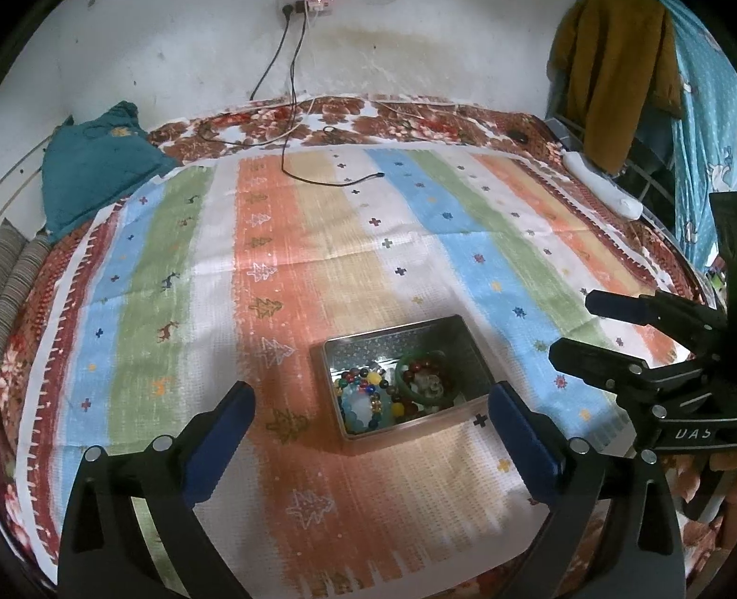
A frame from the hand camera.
Measured from the camera, the silver metal tin at (x=444, y=326) is 0.285 meters away.
Measured from the camera, the floral bedspread at (x=413, y=117) is 0.851 meters away.
From the lens, the striped cloth at (x=319, y=258) is about 0.410 meters away.
In camera coordinates, point (x=147, y=362) has a depth of 0.267 meters.
